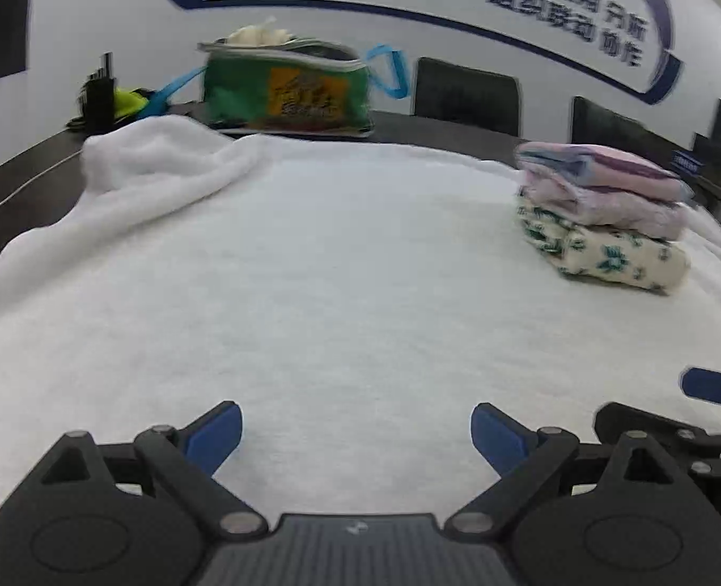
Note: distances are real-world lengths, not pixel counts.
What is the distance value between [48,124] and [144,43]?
836 millimetres

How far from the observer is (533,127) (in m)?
2.490

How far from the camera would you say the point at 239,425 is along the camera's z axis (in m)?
0.138

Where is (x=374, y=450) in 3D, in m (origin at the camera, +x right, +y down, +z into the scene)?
(0.006, 0.067, 0.158)

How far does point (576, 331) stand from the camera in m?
0.251

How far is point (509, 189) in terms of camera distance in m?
0.497

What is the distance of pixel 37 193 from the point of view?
0.345m

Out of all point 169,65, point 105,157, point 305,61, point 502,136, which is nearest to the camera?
point 105,157

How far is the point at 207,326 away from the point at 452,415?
0.452 ft

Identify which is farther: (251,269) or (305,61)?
(305,61)

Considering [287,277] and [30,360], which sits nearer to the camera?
[30,360]

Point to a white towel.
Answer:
(337, 270)

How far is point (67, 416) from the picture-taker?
5.48 inches

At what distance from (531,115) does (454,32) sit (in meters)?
0.817

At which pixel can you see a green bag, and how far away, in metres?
(287, 90), 0.565 metres

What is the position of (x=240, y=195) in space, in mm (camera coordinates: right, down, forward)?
(-115, -94, 358)

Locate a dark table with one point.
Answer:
(3, 169)

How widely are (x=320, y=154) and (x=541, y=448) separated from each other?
462 millimetres

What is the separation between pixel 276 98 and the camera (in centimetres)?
57.2

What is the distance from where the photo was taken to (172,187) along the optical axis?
31.6 centimetres
